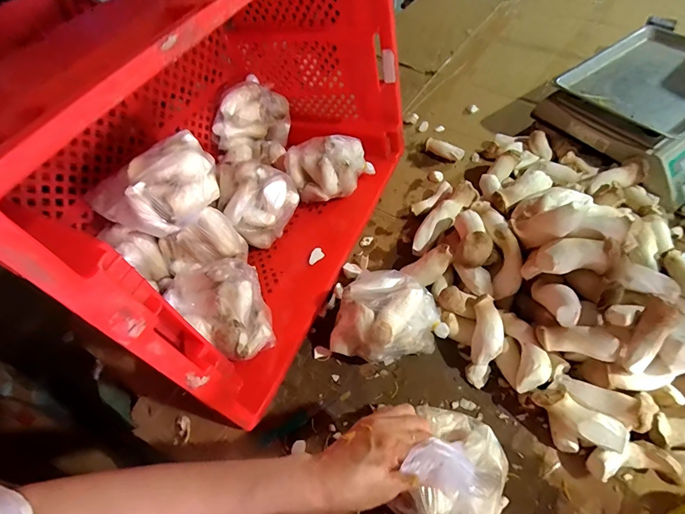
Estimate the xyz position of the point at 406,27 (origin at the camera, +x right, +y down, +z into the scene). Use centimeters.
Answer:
(18.0, -64.3, 104.0)

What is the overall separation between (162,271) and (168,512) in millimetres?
349

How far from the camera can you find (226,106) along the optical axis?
659 mm

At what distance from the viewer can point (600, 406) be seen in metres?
0.444

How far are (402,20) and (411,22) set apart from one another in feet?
0.100

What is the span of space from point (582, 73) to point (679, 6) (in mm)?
705

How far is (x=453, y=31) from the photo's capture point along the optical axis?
1.053m

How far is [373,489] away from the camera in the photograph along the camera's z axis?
0.323 meters

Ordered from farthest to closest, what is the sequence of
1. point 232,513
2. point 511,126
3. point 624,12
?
point 624,12, point 511,126, point 232,513

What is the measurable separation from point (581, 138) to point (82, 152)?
0.855m

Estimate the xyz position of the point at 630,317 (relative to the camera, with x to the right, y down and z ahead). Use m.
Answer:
(0.346, 0.073, 0.447)

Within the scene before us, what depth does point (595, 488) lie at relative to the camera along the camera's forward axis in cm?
43.7

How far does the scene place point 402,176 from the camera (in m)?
0.753

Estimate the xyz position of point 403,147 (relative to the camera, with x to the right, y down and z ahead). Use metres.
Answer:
(0.124, -0.225, 0.763)

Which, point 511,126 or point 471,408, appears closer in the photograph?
point 471,408

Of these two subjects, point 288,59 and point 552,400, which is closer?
point 552,400

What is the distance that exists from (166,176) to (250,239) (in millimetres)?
178

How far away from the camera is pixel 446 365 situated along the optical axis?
54.4 cm

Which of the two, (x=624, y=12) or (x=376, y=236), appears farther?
(x=624, y=12)

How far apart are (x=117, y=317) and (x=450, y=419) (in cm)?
36.6

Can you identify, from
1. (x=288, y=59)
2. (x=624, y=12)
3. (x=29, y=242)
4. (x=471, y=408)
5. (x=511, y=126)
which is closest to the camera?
(x=29, y=242)

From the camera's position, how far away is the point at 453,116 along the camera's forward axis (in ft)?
2.791

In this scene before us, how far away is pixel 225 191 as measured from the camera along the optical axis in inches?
24.48
